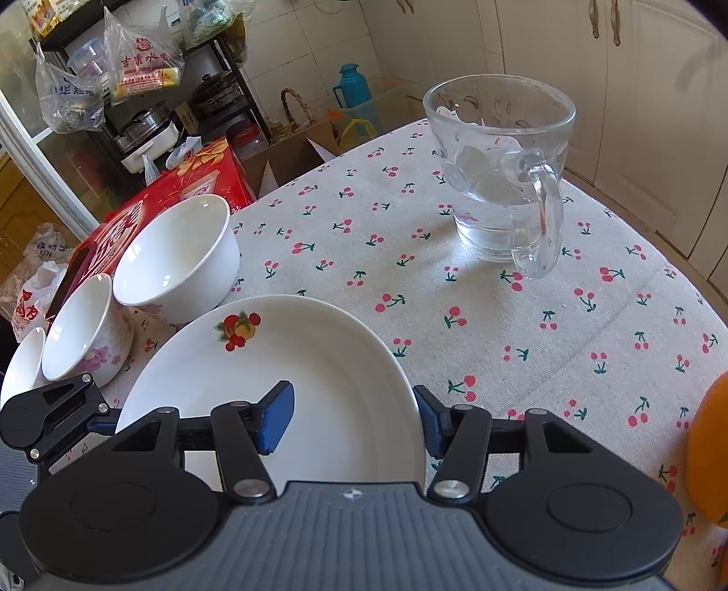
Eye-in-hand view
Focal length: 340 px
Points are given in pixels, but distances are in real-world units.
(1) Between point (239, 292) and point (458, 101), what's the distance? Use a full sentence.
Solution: The estimated distance from point (458, 101) to point (239, 292) is 200 millimeters.
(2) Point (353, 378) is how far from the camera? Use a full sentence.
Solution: From the lens, point (353, 378) is about 153 millimeters away.
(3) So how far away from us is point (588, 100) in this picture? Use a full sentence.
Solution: The distance from the camera to point (588, 100) is 600 millimeters.
